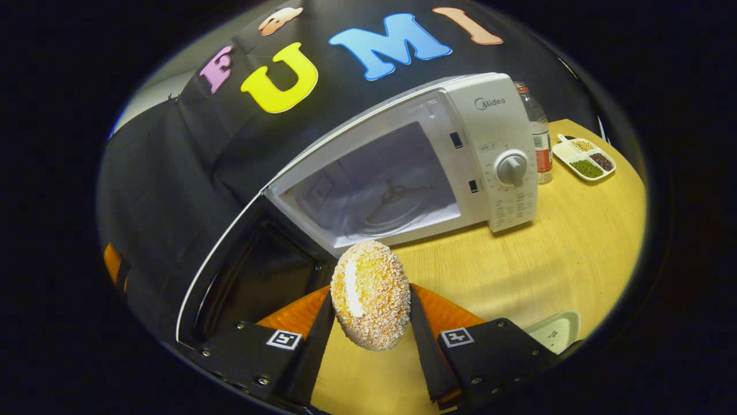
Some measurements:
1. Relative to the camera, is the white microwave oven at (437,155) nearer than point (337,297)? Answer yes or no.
no
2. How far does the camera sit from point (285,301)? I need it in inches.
Somewhere near 9.4 in.
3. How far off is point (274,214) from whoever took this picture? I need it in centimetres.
28.5 cm from the camera.
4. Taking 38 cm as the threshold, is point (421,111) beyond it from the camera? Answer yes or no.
no
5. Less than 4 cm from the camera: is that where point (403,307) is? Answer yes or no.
no
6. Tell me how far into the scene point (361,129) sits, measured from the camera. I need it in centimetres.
About 18.7 cm.
